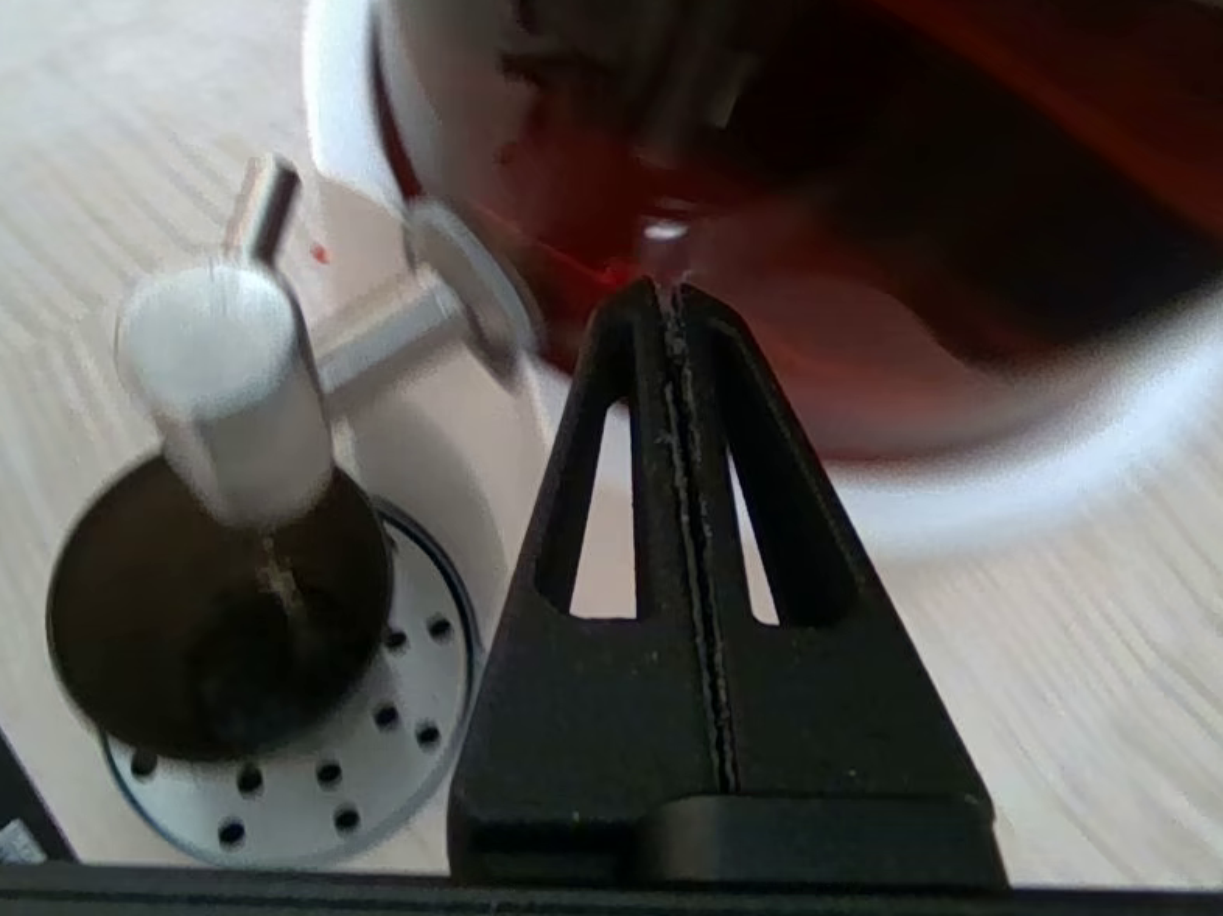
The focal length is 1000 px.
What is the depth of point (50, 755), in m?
0.338
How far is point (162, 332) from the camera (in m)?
0.132
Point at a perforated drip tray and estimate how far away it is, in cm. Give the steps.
Location: (287, 809)
Opposite edges: (179, 846), (467, 602)
Size in the image = √((467 − 179)² + (846 − 602)²) = 377 px
Actual size ≈ 11.1 cm
Depth = focal length × actual size ÷ size in the image = 1000 × 11.1 ÷ 377 = 29.4 cm
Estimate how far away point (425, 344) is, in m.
0.180
